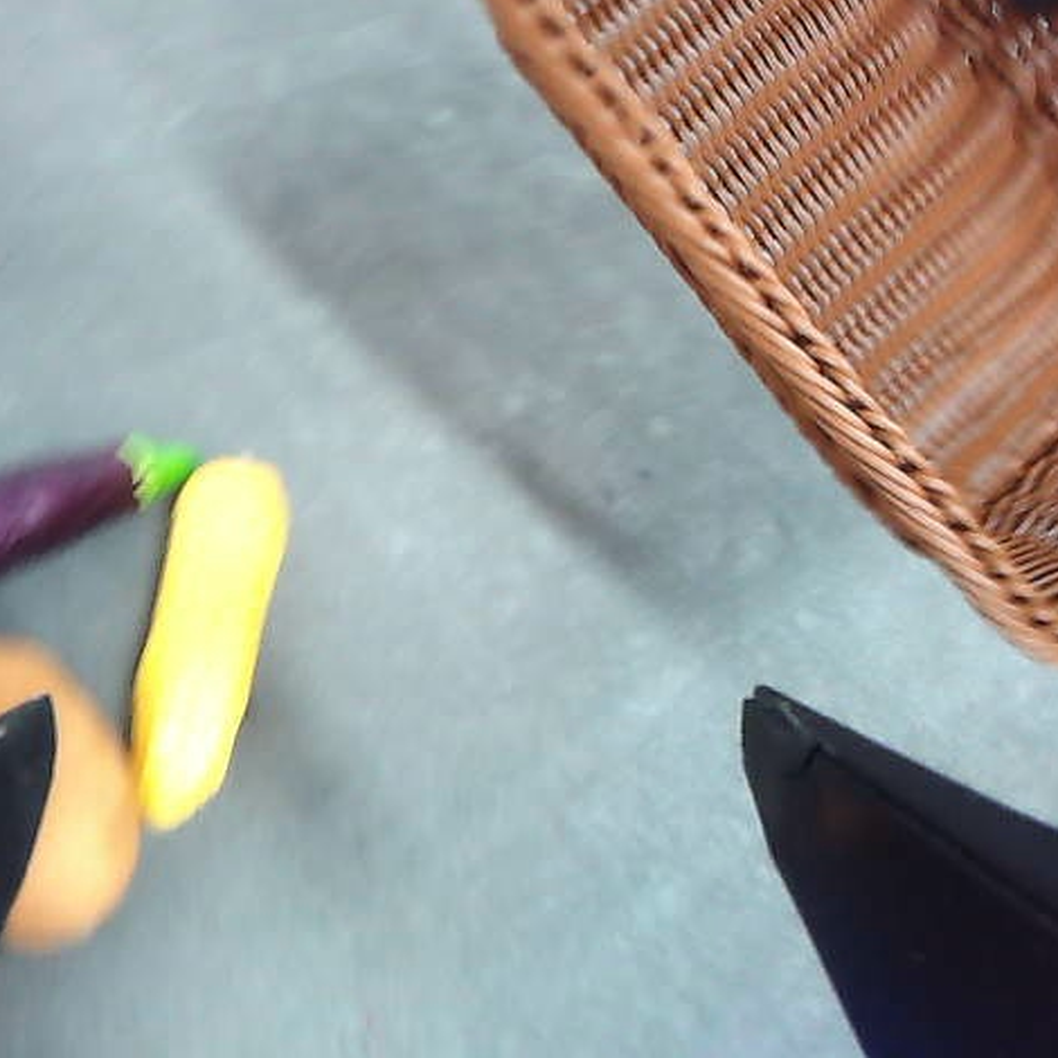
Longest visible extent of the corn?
14.0 centimeters.

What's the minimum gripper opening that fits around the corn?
4.0 centimeters.

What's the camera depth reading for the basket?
36.1 centimeters.

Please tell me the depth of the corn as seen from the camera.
35.1 centimeters.

